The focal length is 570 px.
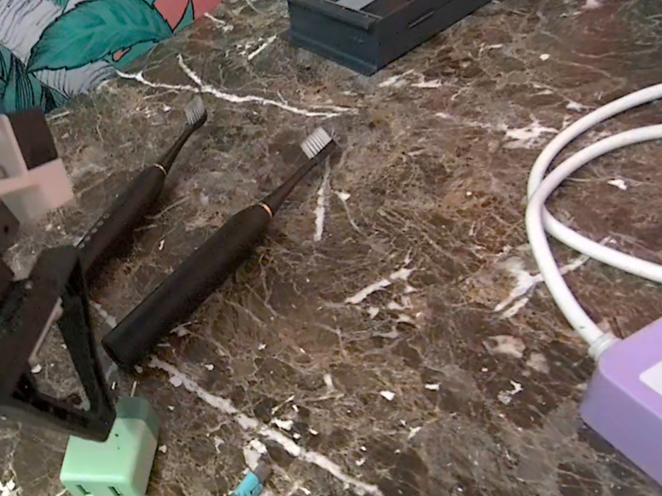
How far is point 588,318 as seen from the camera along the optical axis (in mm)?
304

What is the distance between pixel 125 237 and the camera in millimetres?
401

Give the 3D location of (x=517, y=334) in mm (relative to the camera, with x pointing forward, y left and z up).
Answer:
(319, -83, -41)

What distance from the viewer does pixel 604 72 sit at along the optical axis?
46.4 centimetres

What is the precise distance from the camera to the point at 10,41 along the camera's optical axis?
570 mm

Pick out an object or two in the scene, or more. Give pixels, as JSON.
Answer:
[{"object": "mint green wall adapter", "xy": [109, 454]}]

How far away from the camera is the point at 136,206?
0.408 metres

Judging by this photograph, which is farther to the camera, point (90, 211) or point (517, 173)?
point (90, 211)

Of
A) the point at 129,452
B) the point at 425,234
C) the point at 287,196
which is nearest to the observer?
the point at 129,452

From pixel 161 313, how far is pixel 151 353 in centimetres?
2.5

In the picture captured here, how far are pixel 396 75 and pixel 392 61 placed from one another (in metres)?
0.019

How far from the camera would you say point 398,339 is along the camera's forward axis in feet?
1.057

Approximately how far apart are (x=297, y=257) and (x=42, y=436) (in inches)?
7.35

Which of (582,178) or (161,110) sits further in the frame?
(161,110)

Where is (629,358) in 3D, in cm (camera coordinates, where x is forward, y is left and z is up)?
(26.8, -10.8, -4.3)

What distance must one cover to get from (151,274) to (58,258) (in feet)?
0.603

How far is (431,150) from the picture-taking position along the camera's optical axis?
43.2 cm

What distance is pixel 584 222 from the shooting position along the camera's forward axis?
14.50 inches
